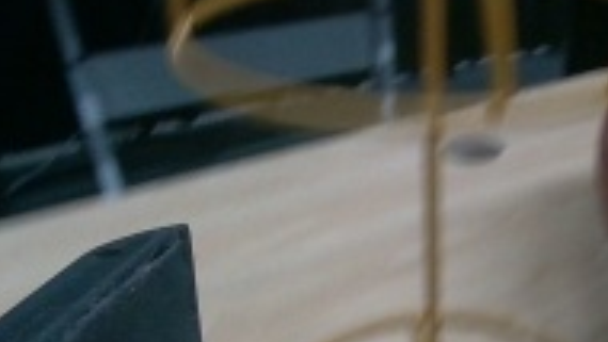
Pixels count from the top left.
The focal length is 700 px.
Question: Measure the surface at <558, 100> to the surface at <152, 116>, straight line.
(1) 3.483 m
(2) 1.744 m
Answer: 2

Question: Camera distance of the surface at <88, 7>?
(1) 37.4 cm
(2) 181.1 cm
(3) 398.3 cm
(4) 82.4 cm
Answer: 2

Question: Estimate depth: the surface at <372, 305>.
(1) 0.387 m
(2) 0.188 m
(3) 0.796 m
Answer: 1

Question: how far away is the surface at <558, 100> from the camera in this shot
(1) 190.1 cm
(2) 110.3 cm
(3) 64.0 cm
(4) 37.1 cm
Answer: 3

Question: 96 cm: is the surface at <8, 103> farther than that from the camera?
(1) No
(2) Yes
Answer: 2

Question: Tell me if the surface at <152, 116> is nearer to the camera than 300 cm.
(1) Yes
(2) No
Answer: 1

